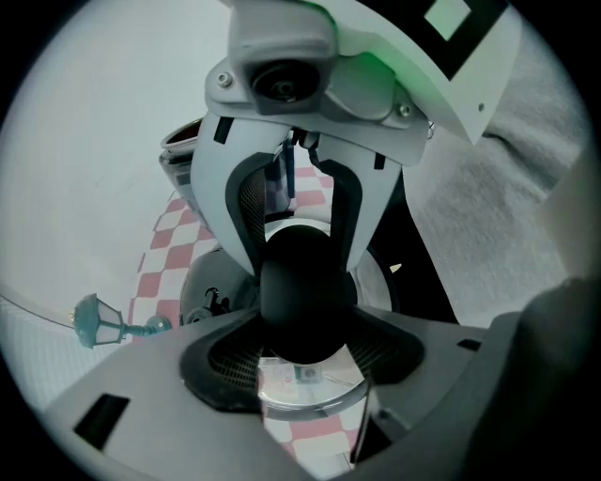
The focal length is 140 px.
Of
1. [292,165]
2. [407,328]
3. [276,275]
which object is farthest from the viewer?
[292,165]

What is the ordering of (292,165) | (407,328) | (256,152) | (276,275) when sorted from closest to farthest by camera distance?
(407,328) < (256,152) < (276,275) < (292,165)

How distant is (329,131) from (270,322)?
0.109m

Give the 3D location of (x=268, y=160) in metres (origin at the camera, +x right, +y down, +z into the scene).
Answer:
(-0.018, -0.043, 0.072)

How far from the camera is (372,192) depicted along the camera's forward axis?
85mm

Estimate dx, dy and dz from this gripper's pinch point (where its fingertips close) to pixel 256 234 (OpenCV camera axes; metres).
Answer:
(-0.043, -0.056, 0.000)

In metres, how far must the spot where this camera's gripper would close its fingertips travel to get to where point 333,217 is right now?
0.074

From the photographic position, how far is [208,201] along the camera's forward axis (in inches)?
3.30

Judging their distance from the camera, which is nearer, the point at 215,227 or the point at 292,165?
the point at 215,227

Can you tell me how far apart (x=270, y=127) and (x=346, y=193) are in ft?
0.210

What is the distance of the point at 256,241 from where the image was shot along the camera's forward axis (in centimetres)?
10.9

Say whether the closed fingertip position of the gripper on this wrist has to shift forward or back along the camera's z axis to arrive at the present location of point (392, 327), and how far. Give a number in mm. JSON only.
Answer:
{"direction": "back", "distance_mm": 61}

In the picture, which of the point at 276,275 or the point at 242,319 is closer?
the point at 242,319

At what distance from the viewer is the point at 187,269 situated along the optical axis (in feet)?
0.879

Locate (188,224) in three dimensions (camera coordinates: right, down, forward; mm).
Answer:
(-317, -39, 338)

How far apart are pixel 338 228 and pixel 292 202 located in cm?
29.3

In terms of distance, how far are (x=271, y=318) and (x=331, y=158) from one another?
9.9 cm

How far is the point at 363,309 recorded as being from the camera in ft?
0.256

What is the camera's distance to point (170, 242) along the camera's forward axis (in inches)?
11.90

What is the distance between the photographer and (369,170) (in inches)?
3.02

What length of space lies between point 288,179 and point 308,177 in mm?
208

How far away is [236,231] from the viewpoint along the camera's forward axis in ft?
0.320

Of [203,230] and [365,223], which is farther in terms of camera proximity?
[203,230]

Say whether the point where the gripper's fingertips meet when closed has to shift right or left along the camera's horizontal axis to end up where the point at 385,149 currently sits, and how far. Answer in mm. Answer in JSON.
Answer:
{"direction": "right", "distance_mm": 41}

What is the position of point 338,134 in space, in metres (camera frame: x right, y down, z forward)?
(0.019, -0.053, 0.062)

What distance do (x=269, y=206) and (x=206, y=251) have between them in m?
0.186

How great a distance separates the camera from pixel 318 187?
0.429 m
